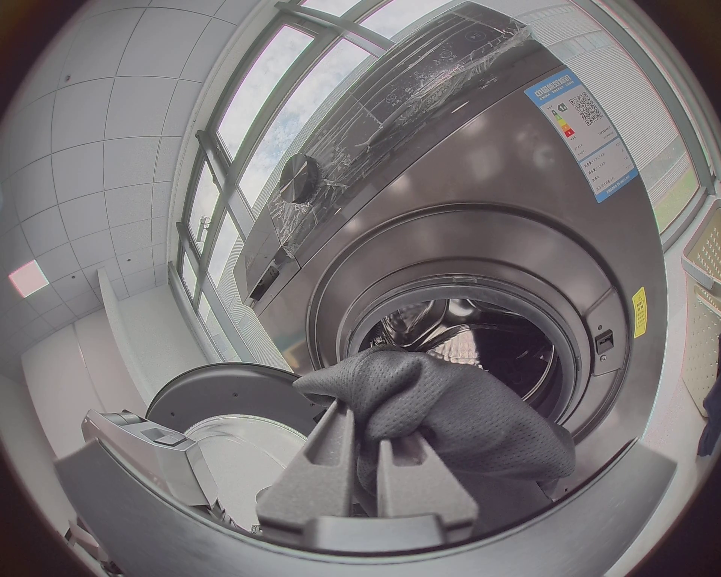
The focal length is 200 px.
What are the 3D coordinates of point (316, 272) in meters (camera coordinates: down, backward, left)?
(-0.021, -0.252, 0.060)

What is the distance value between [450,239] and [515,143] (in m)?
0.101

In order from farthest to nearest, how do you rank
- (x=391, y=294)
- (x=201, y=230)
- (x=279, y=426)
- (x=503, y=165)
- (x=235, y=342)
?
1. (x=235, y=342)
2. (x=201, y=230)
3. (x=279, y=426)
4. (x=391, y=294)
5. (x=503, y=165)

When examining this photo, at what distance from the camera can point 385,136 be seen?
14.8cm

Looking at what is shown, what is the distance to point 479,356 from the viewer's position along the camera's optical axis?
1.587 feet

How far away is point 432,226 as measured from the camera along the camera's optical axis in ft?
0.560

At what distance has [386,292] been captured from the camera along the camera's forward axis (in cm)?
22.0

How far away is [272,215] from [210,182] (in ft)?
6.979

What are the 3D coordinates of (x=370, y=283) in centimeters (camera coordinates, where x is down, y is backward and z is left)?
(-0.7, -23.1, -1.0)

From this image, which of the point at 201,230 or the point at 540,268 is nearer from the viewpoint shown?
the point at 540,268

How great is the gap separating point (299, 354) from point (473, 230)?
0.340m

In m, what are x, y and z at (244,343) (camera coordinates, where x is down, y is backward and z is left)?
(0.718, -2.296, 1.547)

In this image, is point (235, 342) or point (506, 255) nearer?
point (506, 255)

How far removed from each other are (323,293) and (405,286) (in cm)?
11.7

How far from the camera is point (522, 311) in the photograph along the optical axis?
0.150m

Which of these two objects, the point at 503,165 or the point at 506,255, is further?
the point at 506,255

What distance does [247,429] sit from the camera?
24.9 cm

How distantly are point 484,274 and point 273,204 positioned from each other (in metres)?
0.280

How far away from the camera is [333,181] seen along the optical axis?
0.187 m

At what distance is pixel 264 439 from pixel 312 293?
0.256 m

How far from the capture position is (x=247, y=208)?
1.430m

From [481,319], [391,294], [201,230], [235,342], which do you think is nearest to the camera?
[391,294]

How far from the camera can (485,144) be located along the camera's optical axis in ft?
0.390
